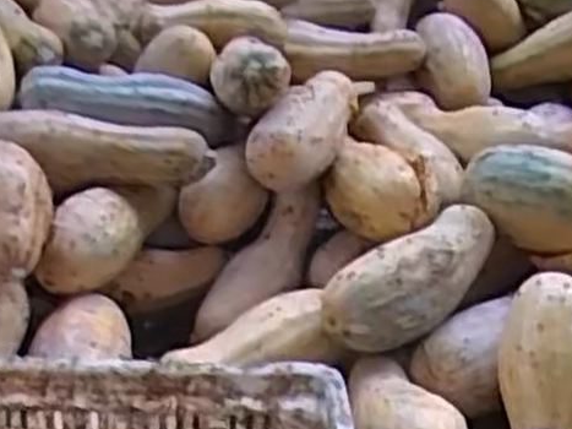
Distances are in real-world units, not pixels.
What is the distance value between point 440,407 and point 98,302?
43.1 centimetres

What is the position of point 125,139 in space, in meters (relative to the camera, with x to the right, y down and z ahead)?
(-0.202, -0.095, 1.191)

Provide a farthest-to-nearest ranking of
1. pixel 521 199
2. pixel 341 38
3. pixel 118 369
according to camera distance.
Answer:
pixel 341 38 > pixel 521 199 > pixel 118 369

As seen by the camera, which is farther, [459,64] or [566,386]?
[459,64]

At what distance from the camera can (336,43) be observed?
1.485 meters

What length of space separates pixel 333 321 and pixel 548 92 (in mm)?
713

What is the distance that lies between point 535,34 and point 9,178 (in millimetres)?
890

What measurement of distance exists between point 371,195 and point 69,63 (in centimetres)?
42.6

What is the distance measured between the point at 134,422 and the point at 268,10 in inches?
26.89

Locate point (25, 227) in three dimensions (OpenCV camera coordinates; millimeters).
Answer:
(-285, 14, 1028)

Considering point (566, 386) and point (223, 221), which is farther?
point (223, 221)

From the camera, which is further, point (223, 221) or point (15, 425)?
point (223, 221)

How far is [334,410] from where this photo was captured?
33.10 inches

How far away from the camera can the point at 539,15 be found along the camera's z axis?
5.049 ft

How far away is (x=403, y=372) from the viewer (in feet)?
3.814

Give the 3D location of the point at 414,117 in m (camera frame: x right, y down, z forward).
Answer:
(0.196, -0.149, 1.459)

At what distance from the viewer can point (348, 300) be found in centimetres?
114.0

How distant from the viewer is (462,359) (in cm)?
115.1

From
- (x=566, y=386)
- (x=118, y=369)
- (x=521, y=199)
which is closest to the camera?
(x=118, y=369)

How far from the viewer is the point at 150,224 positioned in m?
1.345

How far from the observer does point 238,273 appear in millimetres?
1271

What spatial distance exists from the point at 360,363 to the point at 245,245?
9.64 inches

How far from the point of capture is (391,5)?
162.5 centimetres
